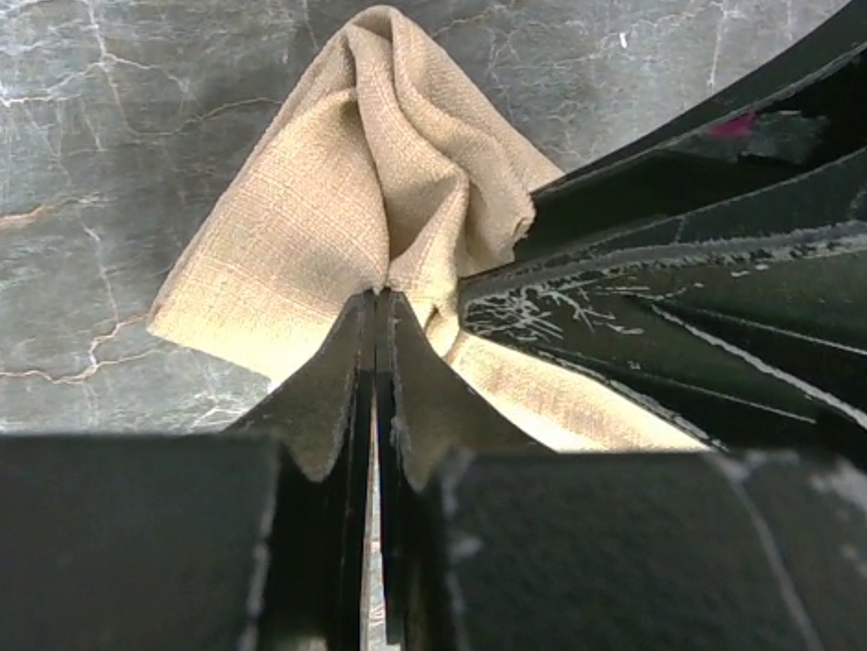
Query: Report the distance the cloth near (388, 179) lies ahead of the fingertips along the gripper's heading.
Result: 21 mm
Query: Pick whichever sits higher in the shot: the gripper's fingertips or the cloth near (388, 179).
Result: the cloth near (388, 179)
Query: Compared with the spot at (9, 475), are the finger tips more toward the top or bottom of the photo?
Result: top
